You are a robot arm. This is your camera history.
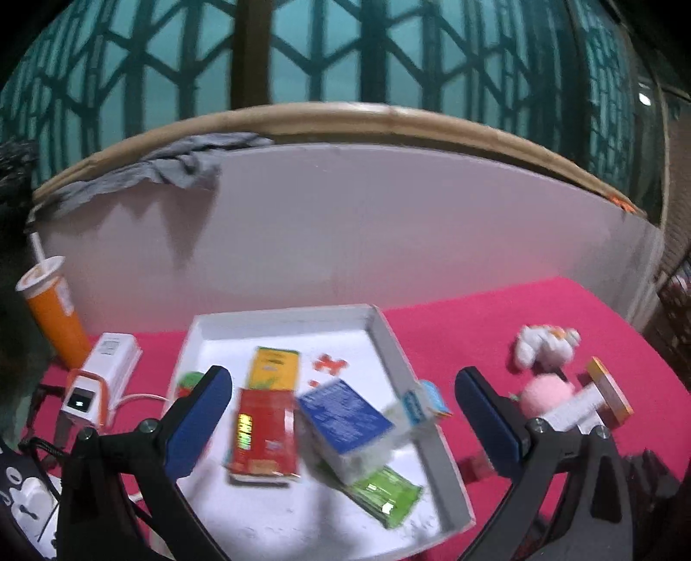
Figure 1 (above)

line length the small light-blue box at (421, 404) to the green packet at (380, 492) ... 88 millimetres
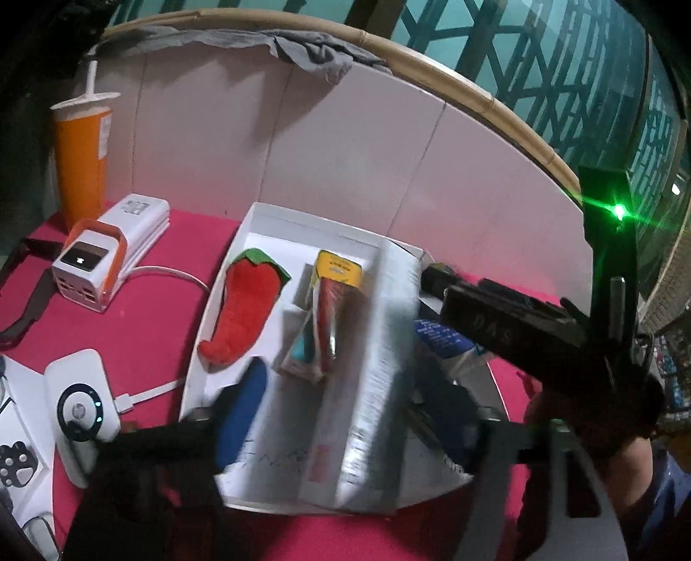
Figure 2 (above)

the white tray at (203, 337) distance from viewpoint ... 154 millimetres
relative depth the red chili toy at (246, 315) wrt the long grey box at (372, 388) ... 72 millimetres
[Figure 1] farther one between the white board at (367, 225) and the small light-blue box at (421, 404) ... the white board
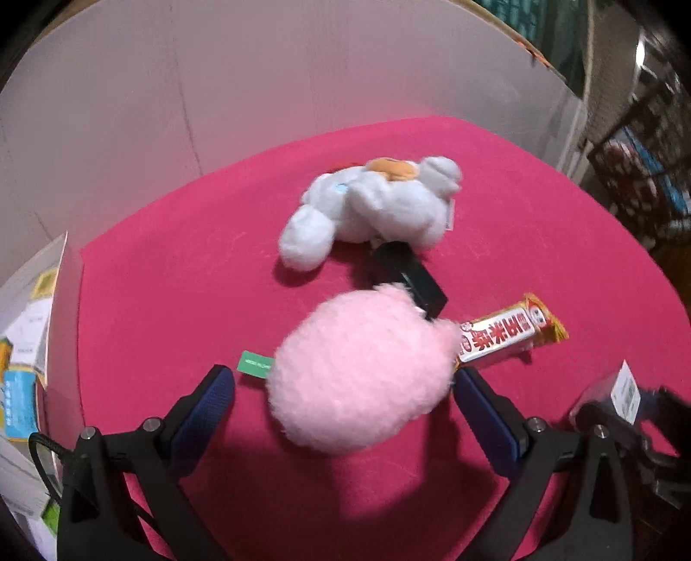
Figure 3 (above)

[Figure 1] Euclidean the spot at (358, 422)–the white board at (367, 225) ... 252 millimetres
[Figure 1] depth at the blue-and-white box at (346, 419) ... 194 millimetres
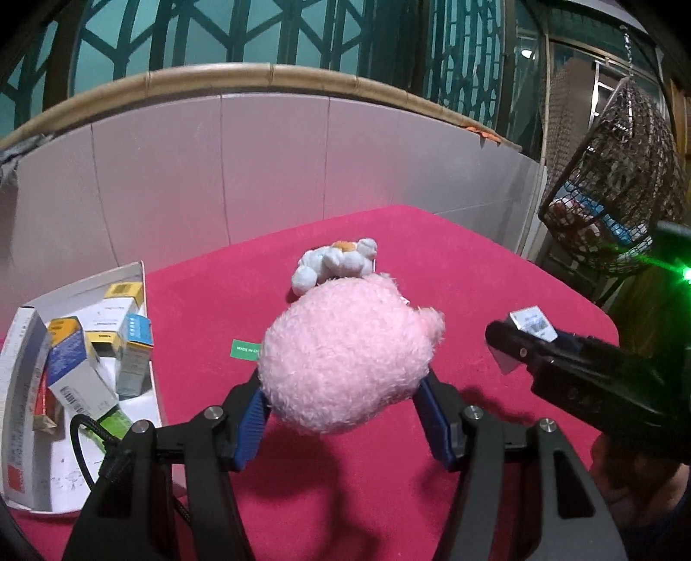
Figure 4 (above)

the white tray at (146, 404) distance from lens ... 174 millimetres
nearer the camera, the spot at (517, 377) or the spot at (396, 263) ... the spot at (517, 377)
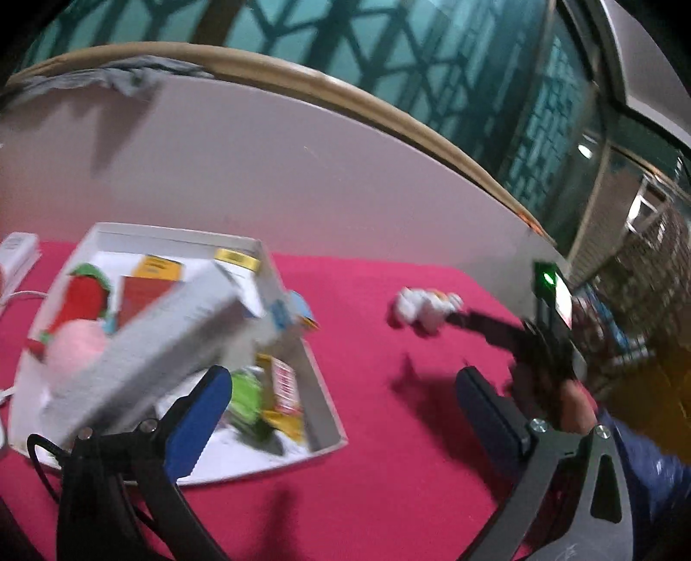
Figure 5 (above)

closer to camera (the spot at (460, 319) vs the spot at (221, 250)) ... the spot at (460, 319)
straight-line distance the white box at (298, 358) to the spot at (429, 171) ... 453 millimetres
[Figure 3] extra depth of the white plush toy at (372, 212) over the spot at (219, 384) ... 35 millimetres
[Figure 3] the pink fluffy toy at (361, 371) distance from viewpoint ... 84 millimetres
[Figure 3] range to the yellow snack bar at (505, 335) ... 112 millimetres
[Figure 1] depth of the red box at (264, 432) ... 187 millimetres
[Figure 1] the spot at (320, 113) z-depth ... 283 millimetres
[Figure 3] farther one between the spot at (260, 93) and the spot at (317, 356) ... the spot at (260, 93)
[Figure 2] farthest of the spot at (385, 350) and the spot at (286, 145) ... the spot at (286, 145)
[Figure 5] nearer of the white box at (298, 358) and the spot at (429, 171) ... the white box at (298, 358)
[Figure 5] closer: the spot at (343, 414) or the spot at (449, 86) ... the spot at (343, 414)
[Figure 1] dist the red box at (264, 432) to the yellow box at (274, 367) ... 92 millimetres
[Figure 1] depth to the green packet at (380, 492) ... 177 millimetres
